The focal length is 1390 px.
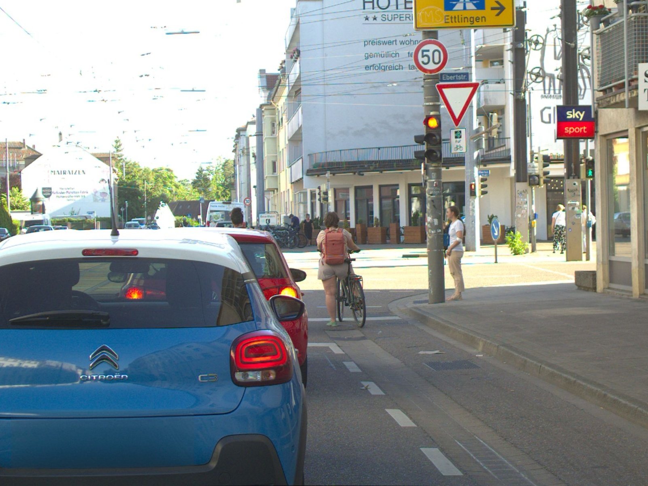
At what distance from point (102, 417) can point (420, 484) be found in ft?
10.1

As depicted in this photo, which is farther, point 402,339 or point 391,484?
point 402,339

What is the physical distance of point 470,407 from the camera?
11460 millimetres

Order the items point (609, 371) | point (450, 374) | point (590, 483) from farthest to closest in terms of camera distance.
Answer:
point (450, 374), point (609, 371), point (590, 483)

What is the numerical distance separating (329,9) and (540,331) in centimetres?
5881

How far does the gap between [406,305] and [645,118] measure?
17.8ft

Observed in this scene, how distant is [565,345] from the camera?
15131 millimetres

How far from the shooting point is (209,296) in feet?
19.0

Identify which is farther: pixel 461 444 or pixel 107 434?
pixel 461 444

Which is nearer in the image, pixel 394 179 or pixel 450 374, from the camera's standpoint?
pixel 450 374

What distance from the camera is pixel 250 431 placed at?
563cm

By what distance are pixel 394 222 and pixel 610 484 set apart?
211 feet

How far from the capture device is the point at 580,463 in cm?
879

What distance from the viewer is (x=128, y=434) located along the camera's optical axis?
551cm

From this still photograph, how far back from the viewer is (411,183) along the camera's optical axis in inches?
2782

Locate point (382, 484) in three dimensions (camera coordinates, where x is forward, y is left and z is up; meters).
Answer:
(8.19, -0.34, -1.41)

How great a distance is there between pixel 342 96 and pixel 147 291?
6863 centimetres

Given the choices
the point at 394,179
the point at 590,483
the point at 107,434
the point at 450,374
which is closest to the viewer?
the point at 107,434

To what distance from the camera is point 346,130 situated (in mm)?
73868

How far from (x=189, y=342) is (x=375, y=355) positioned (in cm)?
1078

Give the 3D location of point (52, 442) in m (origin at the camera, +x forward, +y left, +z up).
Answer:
(5.53, 1.08, -0.79)

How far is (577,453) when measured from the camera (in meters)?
9.23

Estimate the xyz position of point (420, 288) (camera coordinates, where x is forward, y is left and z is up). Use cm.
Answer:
(2870, -201, -94)
